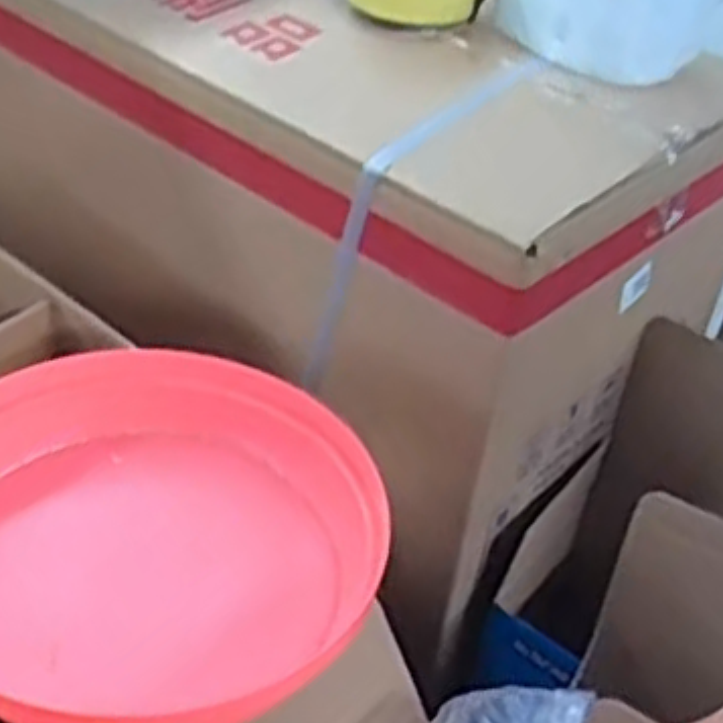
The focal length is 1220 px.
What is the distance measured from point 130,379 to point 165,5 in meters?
0.29

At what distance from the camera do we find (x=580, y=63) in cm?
77.0

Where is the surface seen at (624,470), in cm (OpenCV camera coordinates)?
(18.3, 7.6, 85.4)

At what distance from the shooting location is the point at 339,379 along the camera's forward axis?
0.76 metres

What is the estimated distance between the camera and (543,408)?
752 mm

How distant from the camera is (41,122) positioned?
0.87 m

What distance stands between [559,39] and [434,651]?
399 mm

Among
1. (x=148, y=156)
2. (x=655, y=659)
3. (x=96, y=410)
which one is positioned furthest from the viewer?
(x=148, y=156)

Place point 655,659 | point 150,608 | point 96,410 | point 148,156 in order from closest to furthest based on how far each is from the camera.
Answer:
point 150,608, point 96,410, point 655,659, point 148,156

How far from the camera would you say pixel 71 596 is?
582mm

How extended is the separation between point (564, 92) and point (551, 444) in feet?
0.72

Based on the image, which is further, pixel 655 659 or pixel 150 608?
pixel 655 659

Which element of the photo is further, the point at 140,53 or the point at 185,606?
the point at 140,53

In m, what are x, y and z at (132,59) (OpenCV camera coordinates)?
(-0.144, -0.189, 0.770)

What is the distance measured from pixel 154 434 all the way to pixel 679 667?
13.20 inches

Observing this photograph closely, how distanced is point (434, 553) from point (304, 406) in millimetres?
182

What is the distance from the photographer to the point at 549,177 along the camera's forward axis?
637 mm

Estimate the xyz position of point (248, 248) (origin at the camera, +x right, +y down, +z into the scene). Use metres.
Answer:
(-0.071, -0.071, 0.771)

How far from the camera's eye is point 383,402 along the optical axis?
0.75 m

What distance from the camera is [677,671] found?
0.72 m

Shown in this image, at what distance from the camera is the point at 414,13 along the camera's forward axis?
2.626 ft

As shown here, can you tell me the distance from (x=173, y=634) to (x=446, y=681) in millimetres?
286

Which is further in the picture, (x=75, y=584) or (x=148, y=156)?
(x=148, y=156)
